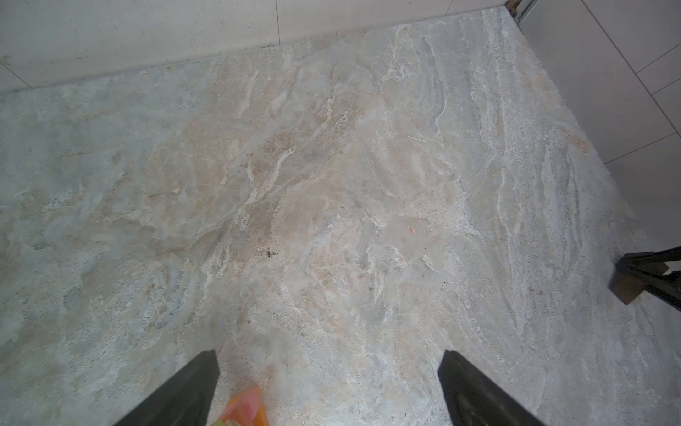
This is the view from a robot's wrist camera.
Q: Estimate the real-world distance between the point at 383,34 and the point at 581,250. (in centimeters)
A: 41.2
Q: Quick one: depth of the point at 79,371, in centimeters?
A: 22.8
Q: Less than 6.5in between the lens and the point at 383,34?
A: nope
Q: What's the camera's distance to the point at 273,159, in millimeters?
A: 306
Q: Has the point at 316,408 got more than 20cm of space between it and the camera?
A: yep
